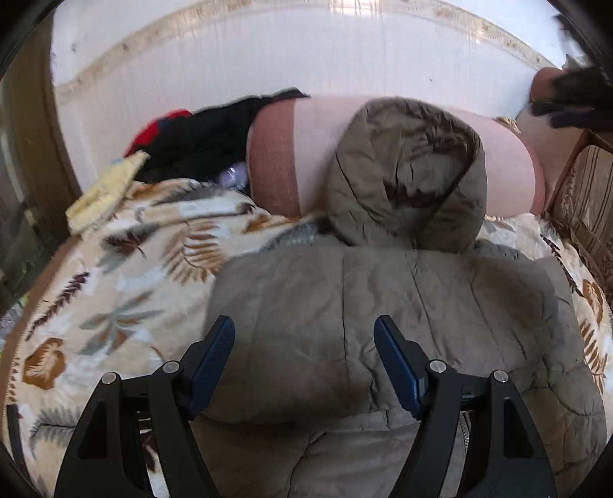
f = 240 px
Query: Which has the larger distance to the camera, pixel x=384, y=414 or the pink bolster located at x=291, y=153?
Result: pink bolster located at x=291, y=153
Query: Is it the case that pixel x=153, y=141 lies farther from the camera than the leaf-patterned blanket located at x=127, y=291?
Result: Yes.
